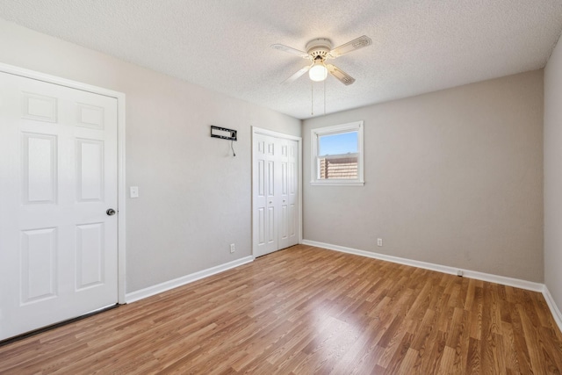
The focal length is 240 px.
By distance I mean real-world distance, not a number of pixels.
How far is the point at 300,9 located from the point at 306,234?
12.5ft

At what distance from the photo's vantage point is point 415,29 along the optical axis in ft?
6.63

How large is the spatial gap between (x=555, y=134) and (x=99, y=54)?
438 cm

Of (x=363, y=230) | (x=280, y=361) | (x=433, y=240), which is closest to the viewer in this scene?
(x=280, y=361)

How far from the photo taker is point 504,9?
1.78 m

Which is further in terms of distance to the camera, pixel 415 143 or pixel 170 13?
pixel 415 143

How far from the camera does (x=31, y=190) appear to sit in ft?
6.62

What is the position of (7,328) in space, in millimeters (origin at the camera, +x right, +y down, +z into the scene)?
(-2142, 1107, 1914)

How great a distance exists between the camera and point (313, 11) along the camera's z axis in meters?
1.82

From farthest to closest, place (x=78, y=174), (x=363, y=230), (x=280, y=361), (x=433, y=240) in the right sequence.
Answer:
1. (x=363, y=230)
2. (x=433, y=240)
3. (x=78, y=174)
4. (x=280, y=361)

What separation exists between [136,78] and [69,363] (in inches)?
100

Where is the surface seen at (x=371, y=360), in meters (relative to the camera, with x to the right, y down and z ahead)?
(0.62, 1.20, 1.69)

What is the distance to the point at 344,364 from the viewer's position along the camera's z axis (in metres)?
1.66

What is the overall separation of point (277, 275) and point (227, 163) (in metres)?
1.69

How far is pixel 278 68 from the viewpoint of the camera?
273 cm

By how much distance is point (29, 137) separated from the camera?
2004 mm

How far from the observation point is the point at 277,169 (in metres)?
4.37

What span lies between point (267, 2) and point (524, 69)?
2.97 m

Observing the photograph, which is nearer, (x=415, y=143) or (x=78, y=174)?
(x=78, y=174)

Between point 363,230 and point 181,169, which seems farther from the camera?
point 363,230

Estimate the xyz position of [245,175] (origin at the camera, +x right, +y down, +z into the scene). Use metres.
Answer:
(-0.55, -0.19, 3.78)

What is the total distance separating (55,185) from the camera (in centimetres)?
212

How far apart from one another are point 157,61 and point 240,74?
865 millimetres
